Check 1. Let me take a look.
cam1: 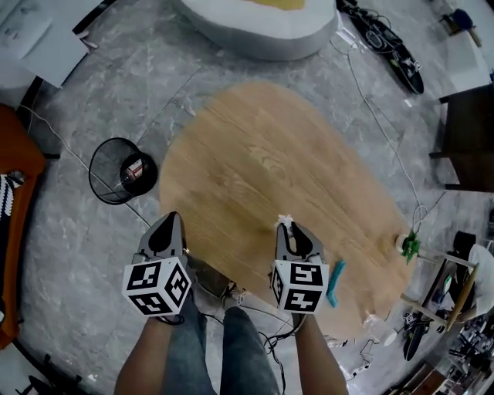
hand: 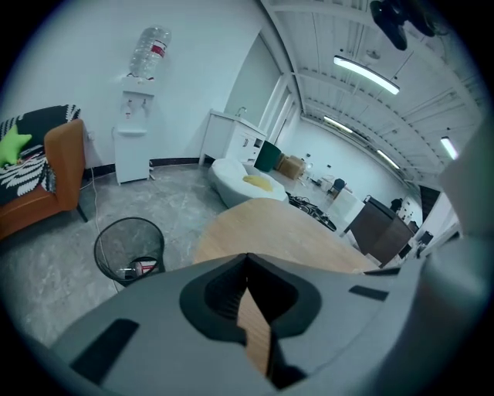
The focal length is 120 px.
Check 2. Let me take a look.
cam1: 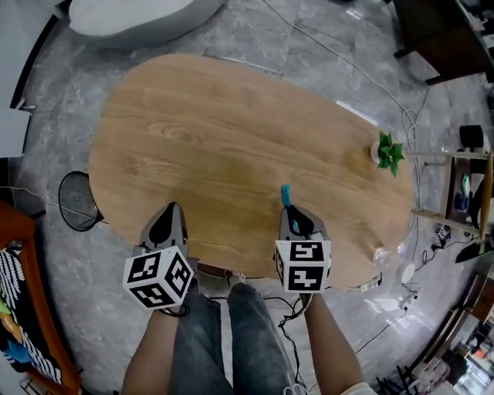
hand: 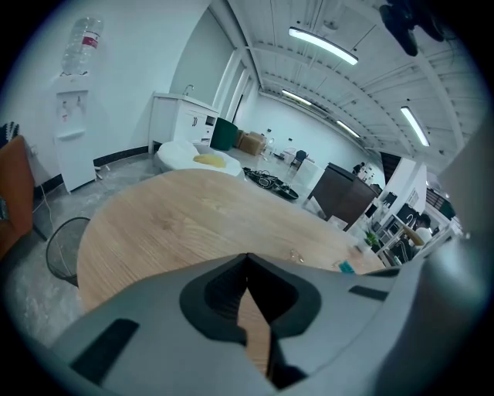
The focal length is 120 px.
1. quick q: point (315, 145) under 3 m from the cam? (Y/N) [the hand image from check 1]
N.
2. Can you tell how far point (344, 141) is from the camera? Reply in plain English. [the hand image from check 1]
The picture puts point (344, 141) at a depth of 4.01 m.
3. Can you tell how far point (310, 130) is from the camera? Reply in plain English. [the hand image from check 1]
The distance from the camera to point (310, 130) is 4.66 m.
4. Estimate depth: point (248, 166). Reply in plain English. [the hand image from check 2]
Seen from the camera, point (248, 166) lies at a depth of 2.32 m.
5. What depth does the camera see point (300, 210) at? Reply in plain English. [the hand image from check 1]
Point (300, 210) is at a depth of 0.44 m.
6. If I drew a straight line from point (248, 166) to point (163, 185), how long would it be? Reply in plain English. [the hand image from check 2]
Straight-line distance, point (248, 166) to point (163, 185): 2.19 m.
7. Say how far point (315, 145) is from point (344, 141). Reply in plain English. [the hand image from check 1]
Between point (315, 145) and point (344, 141), the distance is 1.37 m.
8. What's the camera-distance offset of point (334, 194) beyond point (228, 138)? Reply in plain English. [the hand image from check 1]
Relative to point (228, 138), point (334, 194) is further back by 2.90 m.
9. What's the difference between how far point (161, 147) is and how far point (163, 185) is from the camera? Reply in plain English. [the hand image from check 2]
The front-to-back separation from point (163, 185) back to point (161, 147) is 0.71 m.
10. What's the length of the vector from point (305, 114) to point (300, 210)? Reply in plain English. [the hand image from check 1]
Straight-line distance, point (305, 114) to point (300, 210): 6.19 m.
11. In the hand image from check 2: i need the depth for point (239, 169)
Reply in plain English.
Measured from the camera, point (239, 169) is 1.21 m away.
